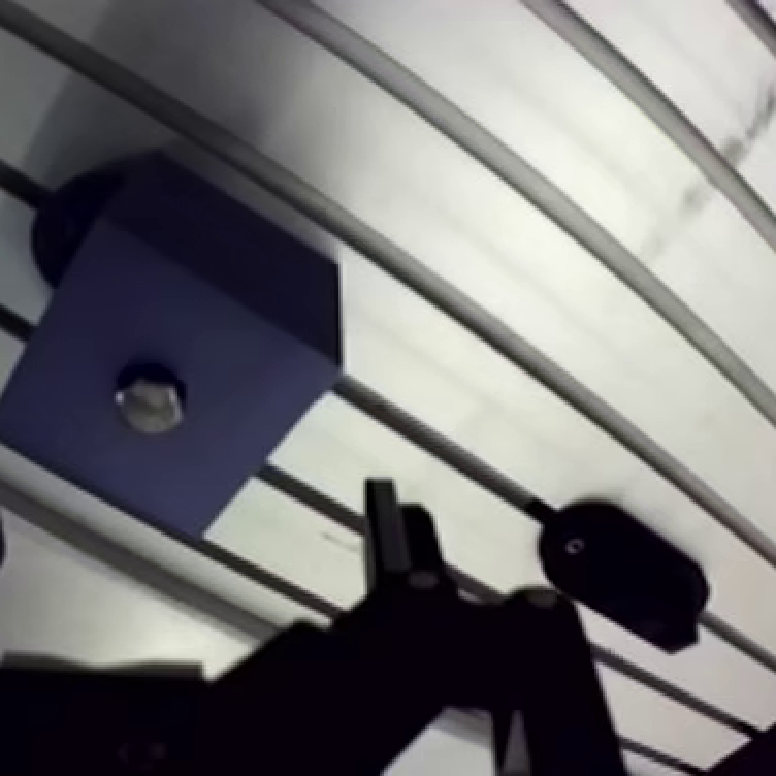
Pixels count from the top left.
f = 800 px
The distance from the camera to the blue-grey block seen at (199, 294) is 197 millimetres.
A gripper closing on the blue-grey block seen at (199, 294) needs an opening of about 73 millimetres.
